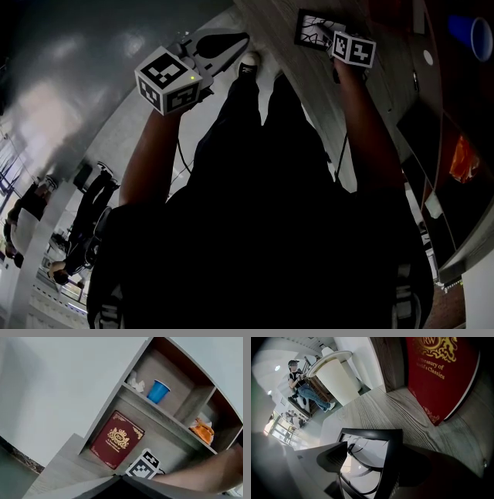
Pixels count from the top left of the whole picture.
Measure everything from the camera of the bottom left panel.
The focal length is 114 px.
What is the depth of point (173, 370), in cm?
47.9
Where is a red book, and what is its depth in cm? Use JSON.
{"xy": [118, 439], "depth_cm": 48.7}
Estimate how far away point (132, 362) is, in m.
0.348
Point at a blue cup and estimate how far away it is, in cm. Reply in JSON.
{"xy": [159, 390], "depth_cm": 41.1}
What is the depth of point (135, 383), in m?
0.429
